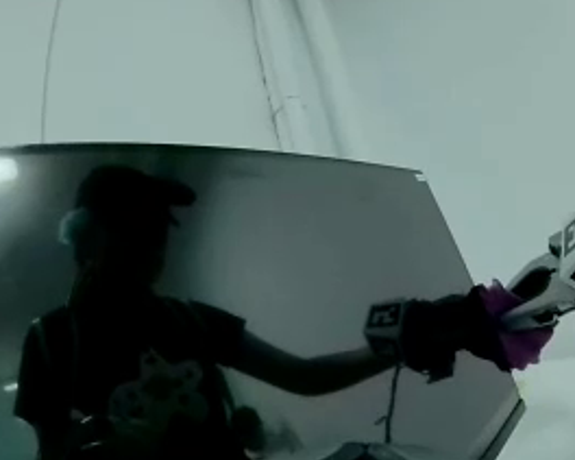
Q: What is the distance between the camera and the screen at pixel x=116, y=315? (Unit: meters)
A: I'd say 0.179 meters.
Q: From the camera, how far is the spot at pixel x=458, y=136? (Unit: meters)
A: I'd say 0.793 meters.
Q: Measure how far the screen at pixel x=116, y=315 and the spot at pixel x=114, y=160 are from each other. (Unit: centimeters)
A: The distance is about 10.4 centimeters.
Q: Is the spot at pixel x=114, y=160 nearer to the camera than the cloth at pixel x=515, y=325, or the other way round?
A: The spot at pixel x=114, y=160 is closest.
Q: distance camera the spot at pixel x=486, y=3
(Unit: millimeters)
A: That's 726 millimeters.
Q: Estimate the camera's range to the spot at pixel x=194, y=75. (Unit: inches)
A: Roughly 30.7 inches.
